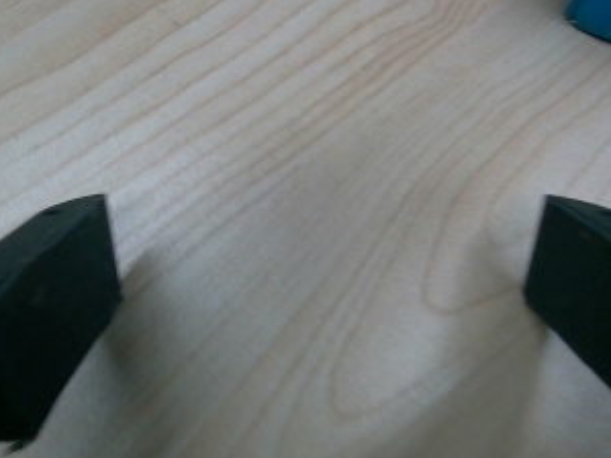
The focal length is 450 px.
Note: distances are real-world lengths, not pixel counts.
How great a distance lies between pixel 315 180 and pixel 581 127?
2.83 inches

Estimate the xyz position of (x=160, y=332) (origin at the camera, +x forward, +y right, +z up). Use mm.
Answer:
(94, -31, -22)

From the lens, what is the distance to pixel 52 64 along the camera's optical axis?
119mm

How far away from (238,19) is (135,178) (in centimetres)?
5.7

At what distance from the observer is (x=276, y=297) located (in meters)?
0.098

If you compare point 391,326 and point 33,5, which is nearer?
point 391,326

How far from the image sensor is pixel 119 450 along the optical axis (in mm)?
85

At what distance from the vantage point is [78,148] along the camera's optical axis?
0.359 ft

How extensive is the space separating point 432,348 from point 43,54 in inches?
4.99

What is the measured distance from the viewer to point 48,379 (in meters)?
0.064

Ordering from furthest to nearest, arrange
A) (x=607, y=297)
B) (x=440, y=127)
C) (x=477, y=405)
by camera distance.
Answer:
(x=440, y=127), (x=477, y=405), (x=607, y=297)

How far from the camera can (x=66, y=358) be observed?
2.71 inches

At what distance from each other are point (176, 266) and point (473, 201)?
72 millimetres

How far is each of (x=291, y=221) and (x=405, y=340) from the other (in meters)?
0.037

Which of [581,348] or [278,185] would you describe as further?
[278,185]

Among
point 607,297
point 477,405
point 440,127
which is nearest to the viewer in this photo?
point 607,297

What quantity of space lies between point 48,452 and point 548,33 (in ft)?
0.534

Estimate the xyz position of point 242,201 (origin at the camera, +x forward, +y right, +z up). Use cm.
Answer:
(10.6, -1.5, 0.7)

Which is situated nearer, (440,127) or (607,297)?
(607,297)

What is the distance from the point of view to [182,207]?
0.343ft

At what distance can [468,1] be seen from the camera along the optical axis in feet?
0.436

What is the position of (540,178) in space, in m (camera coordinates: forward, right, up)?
(0.111, 0.058, 0.012)

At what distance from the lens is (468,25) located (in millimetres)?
129
